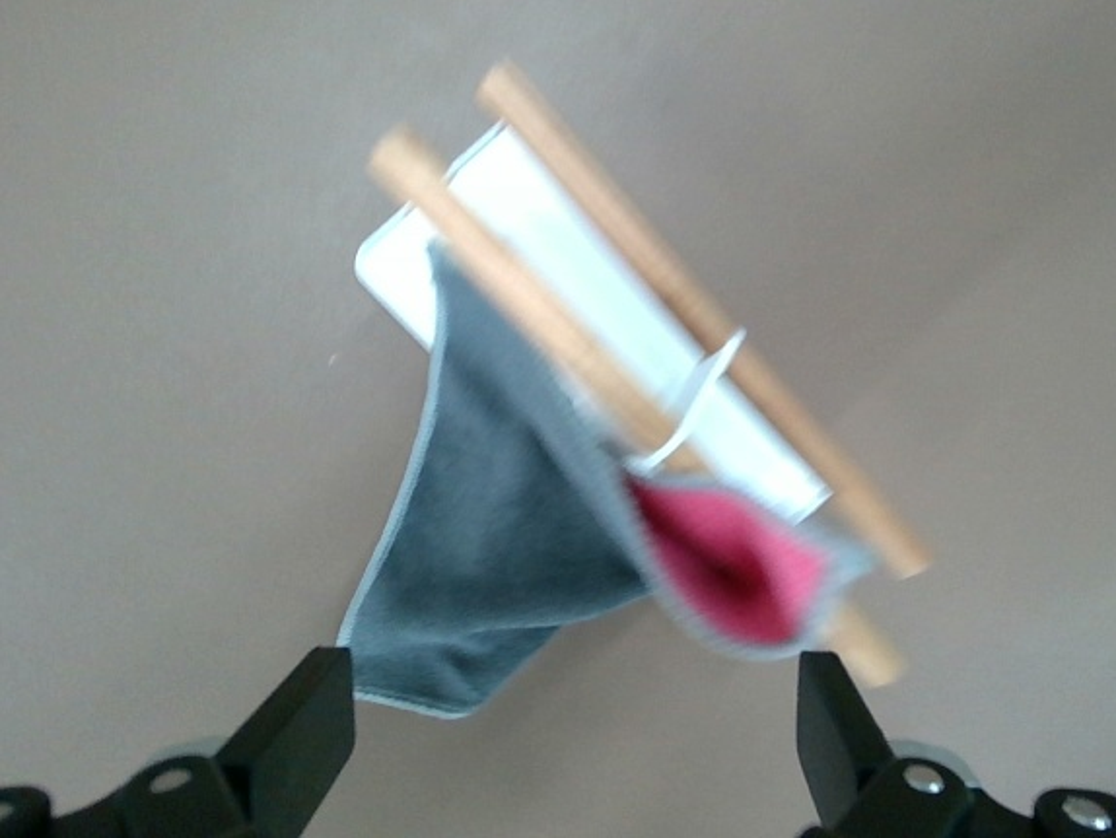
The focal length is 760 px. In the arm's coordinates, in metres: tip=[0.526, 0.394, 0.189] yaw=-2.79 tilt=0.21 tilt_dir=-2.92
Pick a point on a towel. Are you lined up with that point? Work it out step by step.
Towel: at (525, 531)
Spot straight below the gripper: (523, 475)
Gap right in the picture ≈ -0.001 m
Gap up in the picture ≈ -0.028 m
Picture right, in the arm's axes = (cos(yaw), sin(yaw)) = (cos(-2.79), sin(-2.79)) = (-0.939, -0.344)
Picture up, in the arm's axes = (-sin(yaw), cos(yaw)) = (0.344, -0.939)
Move = gap right × picture right + gap up × picture up = -0.001 × (-0.939, -0.344) + (-0.028) × (0.344, -0.939) = (-0.009, 0.027) m
New position = tip + move = (0.526, 0.394) + (-0.009, 0.027) = (0.517, 0.421) m
Length of the move = √((-0.009)² + 0.027²) = 0.028 m
Lined up (within 0.02 m)? 0.028 ≥ 0.02, so no
